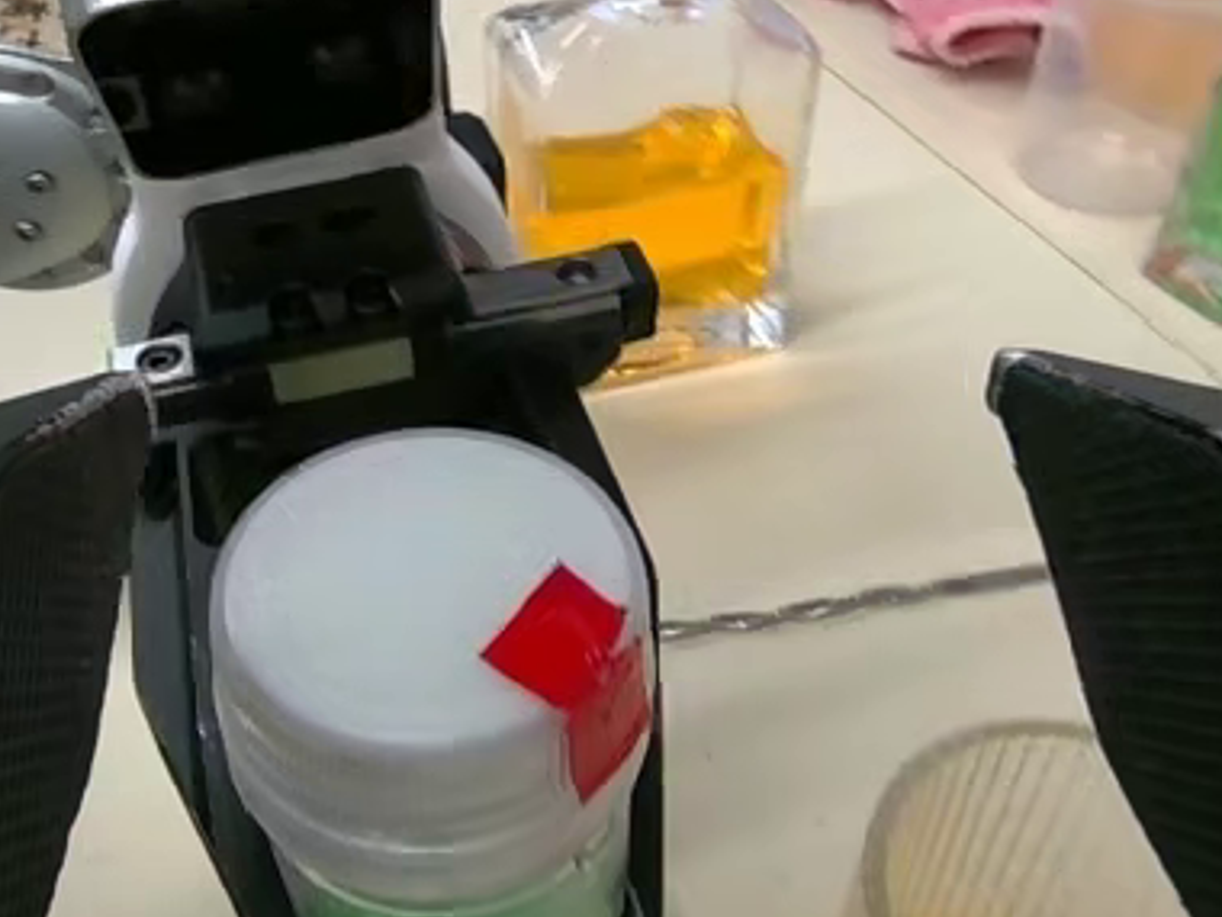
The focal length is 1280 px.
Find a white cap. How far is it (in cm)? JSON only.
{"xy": [400, 770], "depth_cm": 8.7}
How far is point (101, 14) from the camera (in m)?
0.130
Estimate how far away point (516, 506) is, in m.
0.103
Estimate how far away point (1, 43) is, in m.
0.233
